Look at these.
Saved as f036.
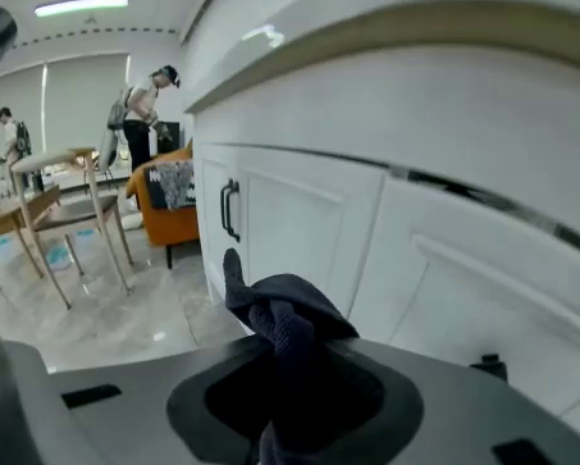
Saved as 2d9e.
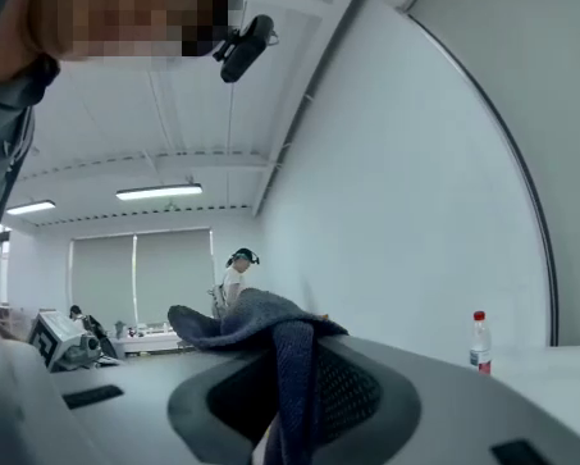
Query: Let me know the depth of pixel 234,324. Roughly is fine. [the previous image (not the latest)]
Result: 733 mm.
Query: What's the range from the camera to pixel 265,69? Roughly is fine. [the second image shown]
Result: 1356 mm.
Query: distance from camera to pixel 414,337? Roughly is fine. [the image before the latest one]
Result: 141 mm.
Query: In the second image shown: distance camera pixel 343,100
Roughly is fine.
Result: 1101 mm.
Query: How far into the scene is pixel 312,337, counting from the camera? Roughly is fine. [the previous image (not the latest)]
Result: 86 mm.
